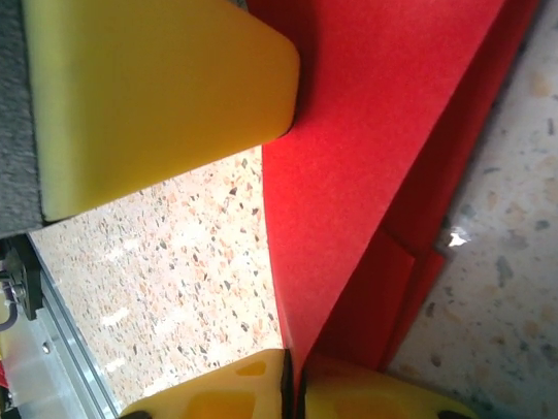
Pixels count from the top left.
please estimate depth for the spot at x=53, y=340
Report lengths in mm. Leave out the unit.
318
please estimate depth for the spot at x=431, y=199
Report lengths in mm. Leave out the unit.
61
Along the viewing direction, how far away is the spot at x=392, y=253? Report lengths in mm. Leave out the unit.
67
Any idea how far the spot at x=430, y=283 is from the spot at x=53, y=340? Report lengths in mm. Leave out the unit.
337
